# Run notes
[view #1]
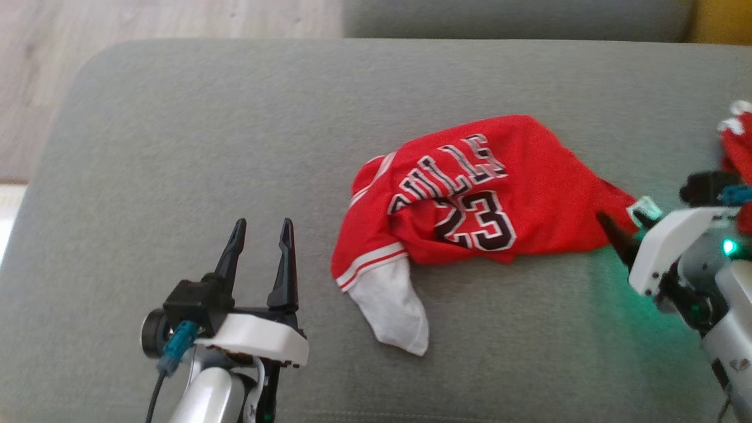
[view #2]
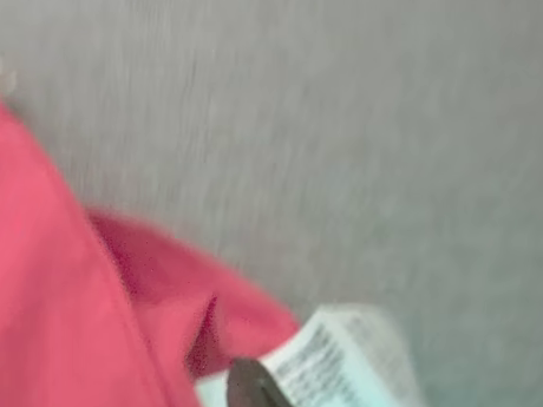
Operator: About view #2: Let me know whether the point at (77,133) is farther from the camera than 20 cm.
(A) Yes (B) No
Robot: B
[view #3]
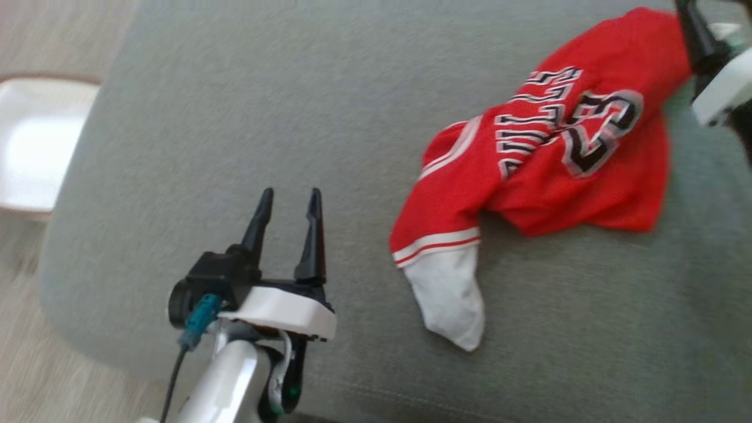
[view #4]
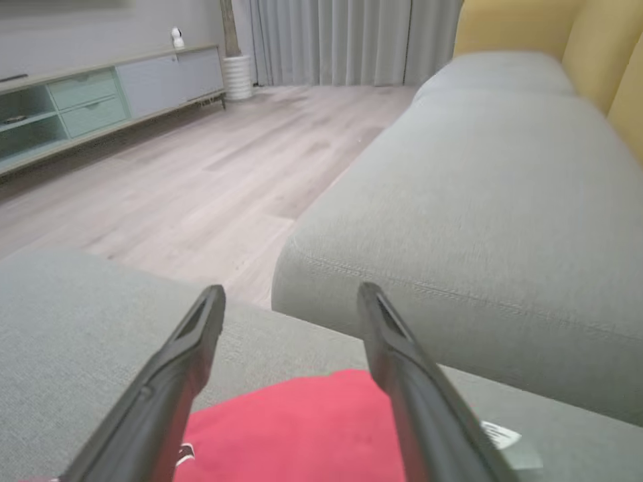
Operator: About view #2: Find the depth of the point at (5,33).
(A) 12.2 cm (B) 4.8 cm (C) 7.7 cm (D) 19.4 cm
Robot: D
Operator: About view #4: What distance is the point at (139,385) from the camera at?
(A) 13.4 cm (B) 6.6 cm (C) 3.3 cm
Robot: B
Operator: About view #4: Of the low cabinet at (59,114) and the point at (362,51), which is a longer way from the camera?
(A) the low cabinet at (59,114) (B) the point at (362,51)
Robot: B
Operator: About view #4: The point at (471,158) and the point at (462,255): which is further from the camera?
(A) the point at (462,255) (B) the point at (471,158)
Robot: B
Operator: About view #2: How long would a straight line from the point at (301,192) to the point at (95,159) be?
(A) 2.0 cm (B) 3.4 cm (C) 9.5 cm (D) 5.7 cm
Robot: D
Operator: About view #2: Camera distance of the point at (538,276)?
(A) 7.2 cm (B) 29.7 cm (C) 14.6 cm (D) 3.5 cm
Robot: C
